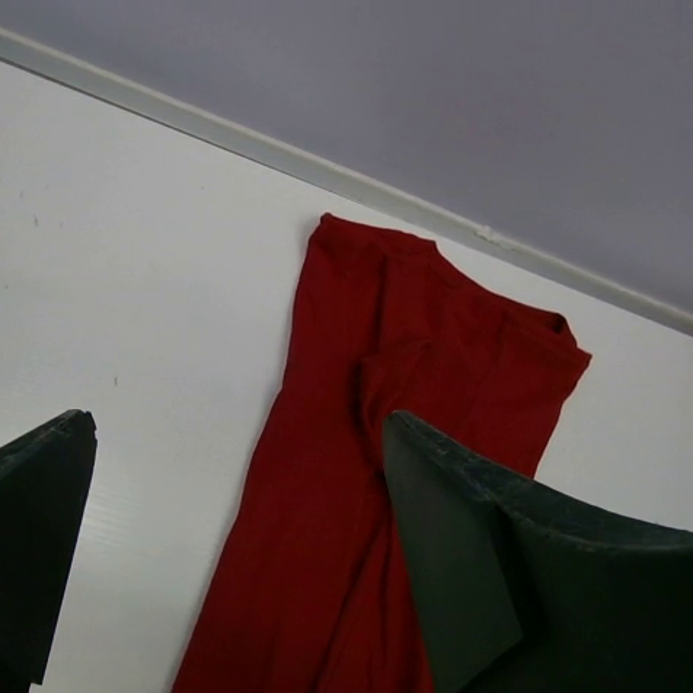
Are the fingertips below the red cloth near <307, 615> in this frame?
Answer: no
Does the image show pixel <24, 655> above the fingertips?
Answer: no
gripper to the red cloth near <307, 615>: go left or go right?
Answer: right
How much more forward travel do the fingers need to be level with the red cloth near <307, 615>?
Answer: 29 mm
